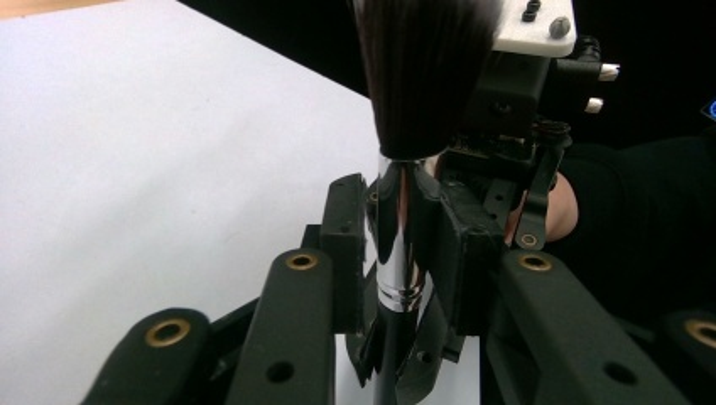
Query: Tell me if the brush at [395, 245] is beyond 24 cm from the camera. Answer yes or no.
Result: no
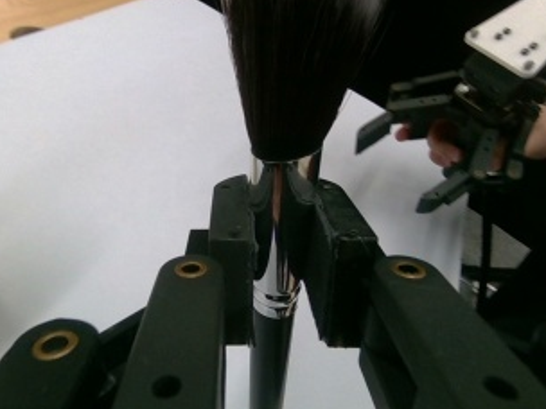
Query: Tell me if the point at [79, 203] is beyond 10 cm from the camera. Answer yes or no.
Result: yes
